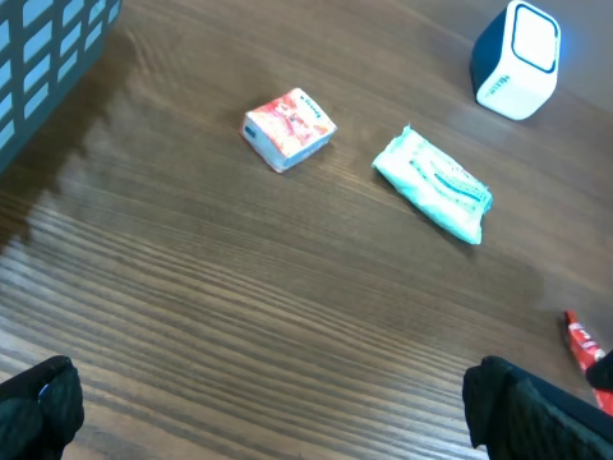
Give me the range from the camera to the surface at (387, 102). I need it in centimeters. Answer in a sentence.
It's 47.6 centimetres away.
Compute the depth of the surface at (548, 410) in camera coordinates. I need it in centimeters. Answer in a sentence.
I'd estimate 7.3 centimetres.
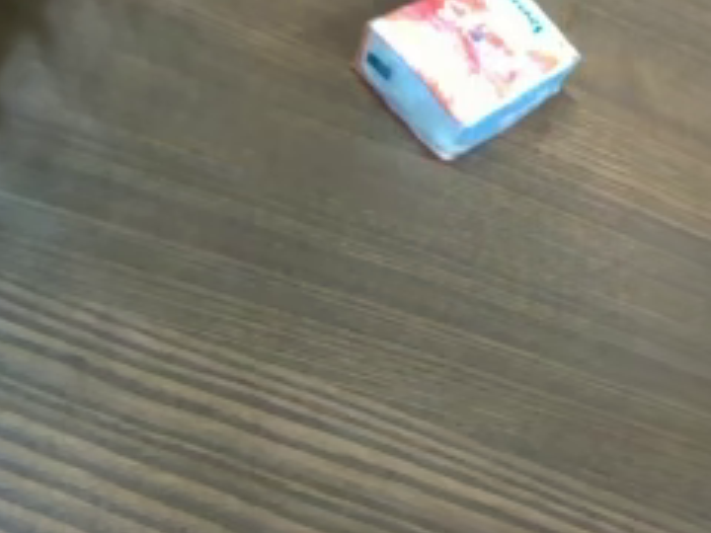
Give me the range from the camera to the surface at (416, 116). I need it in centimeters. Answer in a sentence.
It's 35.3 centimetres away.
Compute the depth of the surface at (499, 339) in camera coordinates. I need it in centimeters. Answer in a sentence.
I'd estimate 32.8 centimetres.
